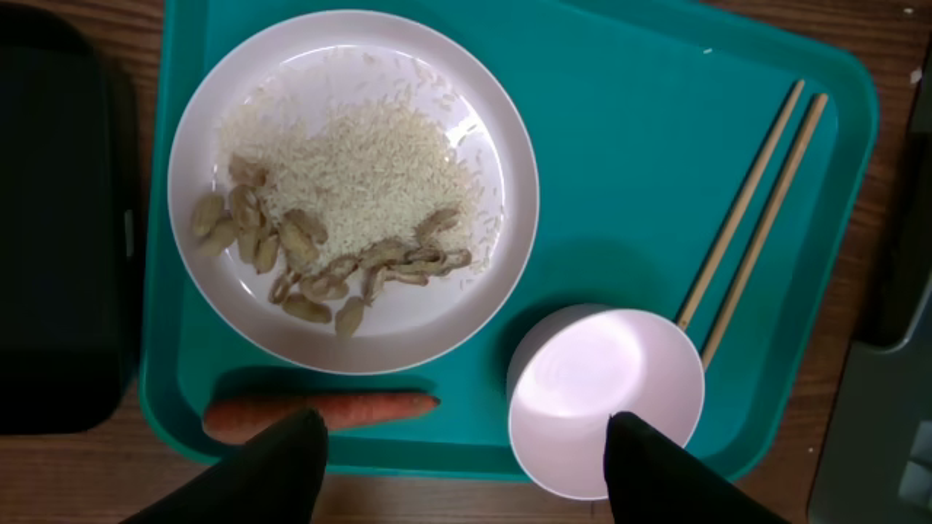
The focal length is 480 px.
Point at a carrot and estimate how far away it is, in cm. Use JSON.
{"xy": [238, 417], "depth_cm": 25.3}
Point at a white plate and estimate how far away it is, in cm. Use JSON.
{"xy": [338, 57], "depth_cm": 23.6}
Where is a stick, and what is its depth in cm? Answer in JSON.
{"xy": [817, 108], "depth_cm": 30.0}
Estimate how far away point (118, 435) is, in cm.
26.6
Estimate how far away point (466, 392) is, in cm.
30.0
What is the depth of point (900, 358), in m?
0.323
